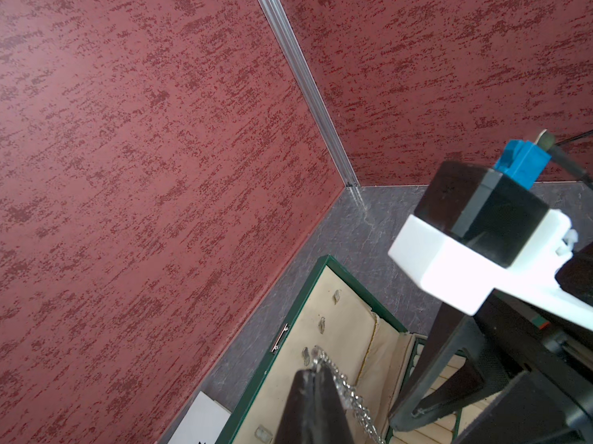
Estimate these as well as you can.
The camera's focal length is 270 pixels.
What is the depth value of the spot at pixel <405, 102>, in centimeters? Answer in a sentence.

The spot at pixel <405, 102> lies at roughly 64.8cm from the camera.

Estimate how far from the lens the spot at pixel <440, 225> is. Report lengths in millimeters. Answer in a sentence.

The spot at pixel <440, 225> appears at a camera distance of 93mm.

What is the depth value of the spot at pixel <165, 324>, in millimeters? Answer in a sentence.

From the viewpoint of this photo, the spot at pixel <165, 324> is 581mm away.

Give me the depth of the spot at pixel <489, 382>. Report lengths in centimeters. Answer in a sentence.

The spot at pixel <489, 382> appears at a camera distance of 15.5cm.

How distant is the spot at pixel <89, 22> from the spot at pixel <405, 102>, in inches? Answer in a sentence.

The actual distance between the spot at pixel <405, 102> and the spot at pixel <89, 22> is close to 24.6in.

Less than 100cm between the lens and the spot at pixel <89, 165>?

Yes.

